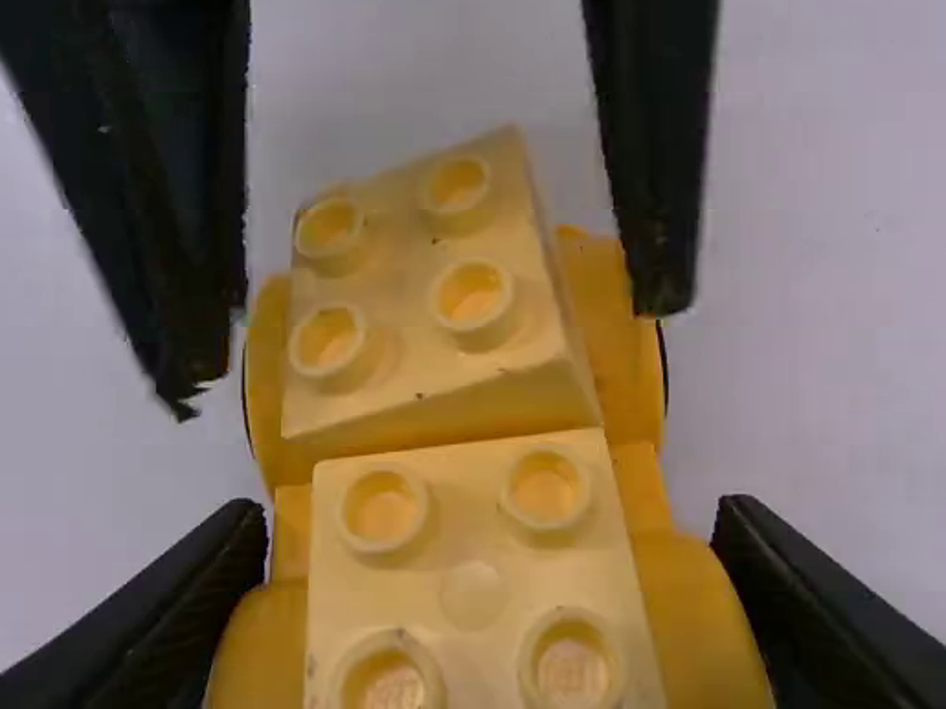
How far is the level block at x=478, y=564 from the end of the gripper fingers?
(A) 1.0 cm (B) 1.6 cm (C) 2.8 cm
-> (C) 2.8 cm
